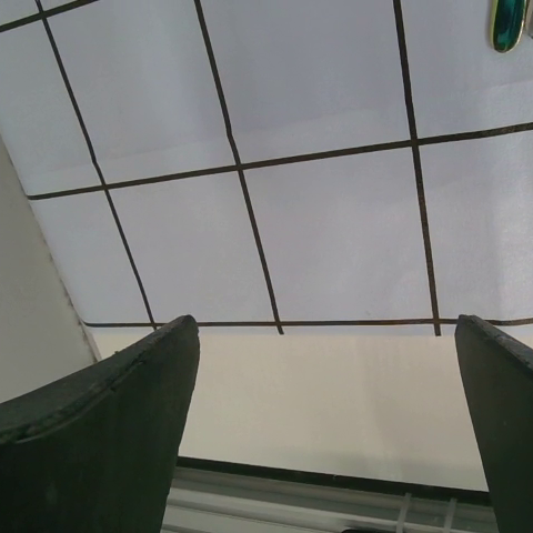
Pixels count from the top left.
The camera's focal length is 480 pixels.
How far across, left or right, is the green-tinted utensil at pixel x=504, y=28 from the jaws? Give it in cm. 6.3 centimeters right, approximately.
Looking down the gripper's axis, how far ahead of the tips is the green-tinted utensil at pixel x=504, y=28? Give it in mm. Close to 90 millimeters.
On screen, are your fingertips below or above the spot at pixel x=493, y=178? The fingertips appear below the spot at pixel x=493, y=178 in the image.
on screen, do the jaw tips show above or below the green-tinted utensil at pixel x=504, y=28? In the photo, the jaw tips are below the green-tinted utensil at pixel x=504, y=28.
